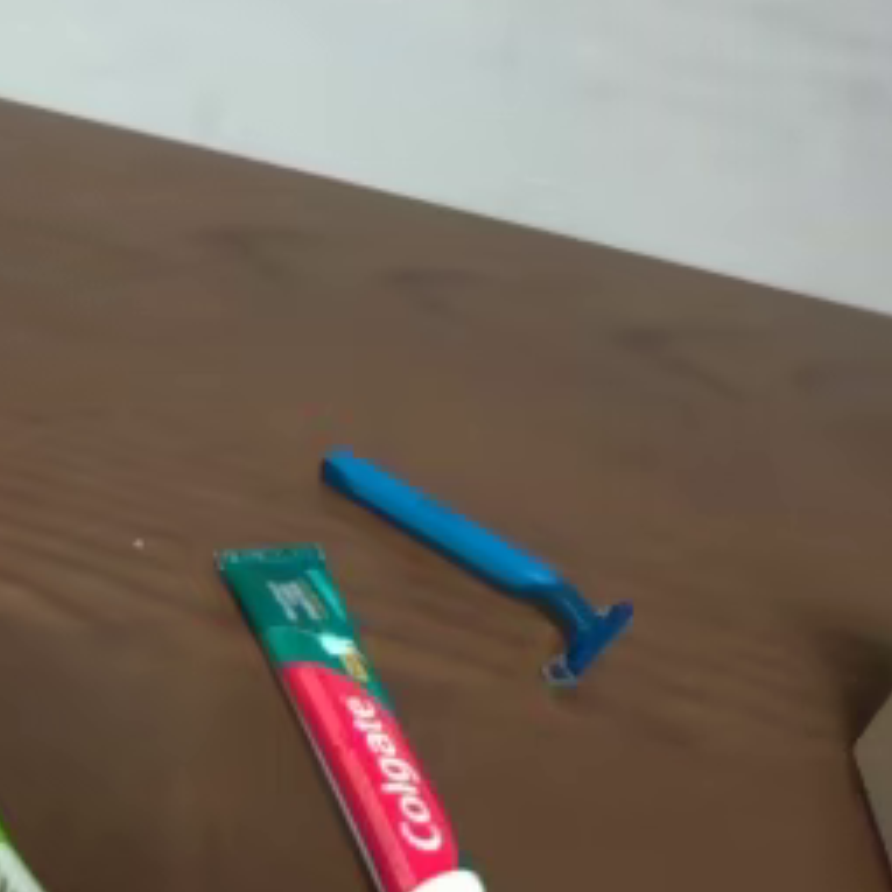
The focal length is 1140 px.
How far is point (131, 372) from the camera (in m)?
0.423
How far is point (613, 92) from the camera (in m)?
0.584
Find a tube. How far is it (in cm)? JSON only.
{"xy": [278, 575], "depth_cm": 33.4}
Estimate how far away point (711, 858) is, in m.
0.303
